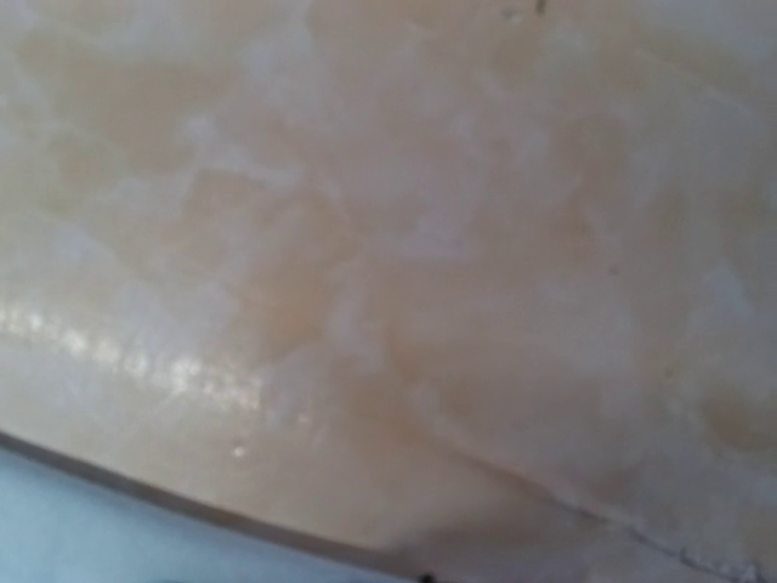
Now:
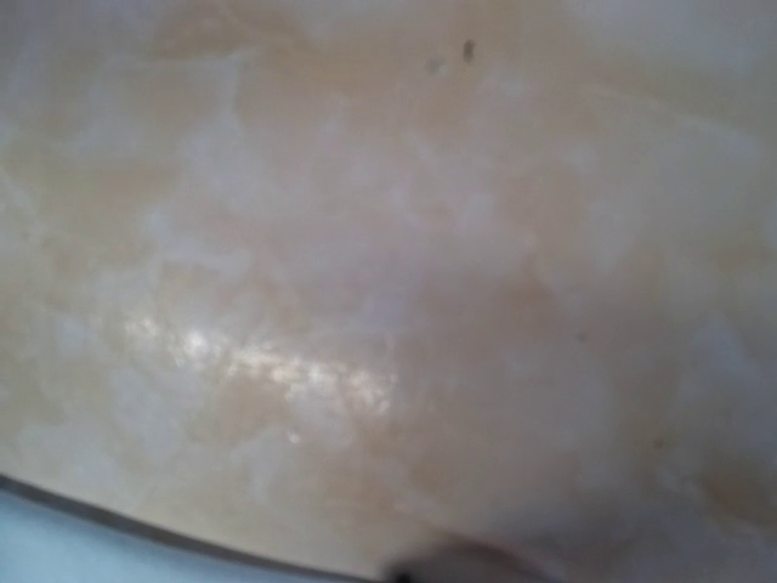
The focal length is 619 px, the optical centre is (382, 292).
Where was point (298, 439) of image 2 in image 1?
[329, 362]
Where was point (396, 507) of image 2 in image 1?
[423, 433]
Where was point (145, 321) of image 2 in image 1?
[169, 234]
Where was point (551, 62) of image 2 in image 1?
[610, 28]
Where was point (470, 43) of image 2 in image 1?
[543, 0]
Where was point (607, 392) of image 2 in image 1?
[630, 323]
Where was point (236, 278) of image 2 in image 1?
[284, 192]
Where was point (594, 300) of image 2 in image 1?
[627, 238]
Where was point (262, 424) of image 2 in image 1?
[291, 347]
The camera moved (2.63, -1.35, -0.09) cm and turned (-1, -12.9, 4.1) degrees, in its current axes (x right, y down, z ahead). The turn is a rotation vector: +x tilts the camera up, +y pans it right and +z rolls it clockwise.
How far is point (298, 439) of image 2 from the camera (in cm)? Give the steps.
Same point in image 1: (329, 362)
Lens distortion: small
With the camera's turn undone = (329, 362) rotated by (1, 12.9, -4.1) degrees = (474, 350)
Shift in x = 474 - 298 = 176 px
Pixels from centre = 474 - 382 = 92 px
Depth = (focal length * move right - pixels from centre * move ahead) / shift = (619 * 2.63 - 92 * (-0.09)) / 176 = (1627.97 - (-8.28)) / 176 = 1636.25 / 176 = 9.3 cm
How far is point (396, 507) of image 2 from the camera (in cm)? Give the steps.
Same point in image 1: (423, 433)
Lens distortion: small
With the camera's turn undone = (423, 433) rotated by (1, 12.9, -4.1) degrees = (577, 419)
Shift in x = 577 - 396 = 181 px
Pixels from centre = 577 - 382 = 195 px
Depth = (focal length * move right - pixels from centre * move ahead) / shift = (619 * 2.63 - 195 * (-0.09)) / 181 = (1627.97 - (-17.55)) / 181 = 1645.52 / 181 = 9.1 cm
